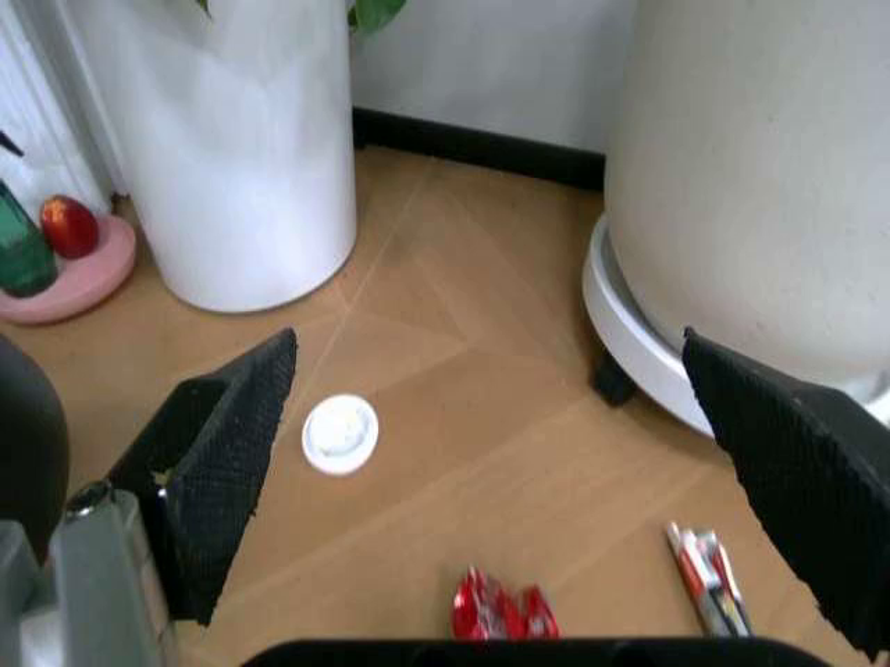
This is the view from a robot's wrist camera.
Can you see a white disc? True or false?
True.
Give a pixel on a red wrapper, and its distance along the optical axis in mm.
(x=502, y=612), 403 millimetres
